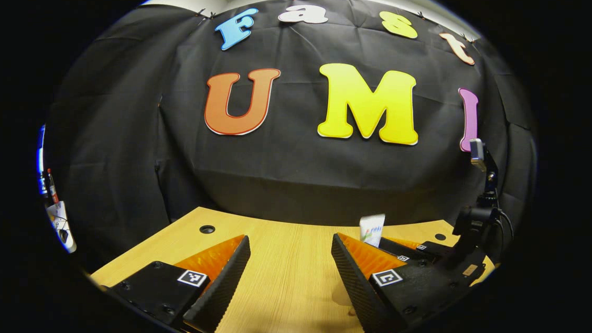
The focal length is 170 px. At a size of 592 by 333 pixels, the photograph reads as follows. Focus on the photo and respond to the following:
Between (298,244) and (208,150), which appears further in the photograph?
(208,150)

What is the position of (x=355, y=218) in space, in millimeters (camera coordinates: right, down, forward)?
(195, 195, 502)

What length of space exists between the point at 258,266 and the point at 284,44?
0.784m

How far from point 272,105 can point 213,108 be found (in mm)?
216

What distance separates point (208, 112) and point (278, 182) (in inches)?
14.78

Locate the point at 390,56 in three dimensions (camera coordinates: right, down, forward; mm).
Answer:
(349, -458, 412)

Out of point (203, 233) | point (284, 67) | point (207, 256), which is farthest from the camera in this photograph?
point (284, 67)

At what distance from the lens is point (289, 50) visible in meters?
0.466

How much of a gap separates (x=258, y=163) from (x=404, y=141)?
0.469m

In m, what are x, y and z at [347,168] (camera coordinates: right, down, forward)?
(0.154, 0.005, 0.480)

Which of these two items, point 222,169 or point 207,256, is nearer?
point 207,256

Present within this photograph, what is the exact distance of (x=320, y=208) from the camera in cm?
50.7

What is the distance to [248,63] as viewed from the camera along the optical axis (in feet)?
1.589

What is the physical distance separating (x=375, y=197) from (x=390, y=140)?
0.207 metres

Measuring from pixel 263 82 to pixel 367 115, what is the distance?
1.166 feet

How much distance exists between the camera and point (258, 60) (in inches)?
18.93

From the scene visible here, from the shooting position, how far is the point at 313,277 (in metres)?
0.285

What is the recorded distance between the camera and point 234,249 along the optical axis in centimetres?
10.9

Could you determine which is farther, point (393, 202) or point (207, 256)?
point (393, 202)

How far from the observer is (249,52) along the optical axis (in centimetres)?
47.9

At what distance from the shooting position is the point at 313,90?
0.475 meters

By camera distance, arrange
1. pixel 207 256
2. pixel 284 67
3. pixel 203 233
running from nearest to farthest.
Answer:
pixel 207 256, pixel 203 233, pixel 284 67

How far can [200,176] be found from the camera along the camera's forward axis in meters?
0.533
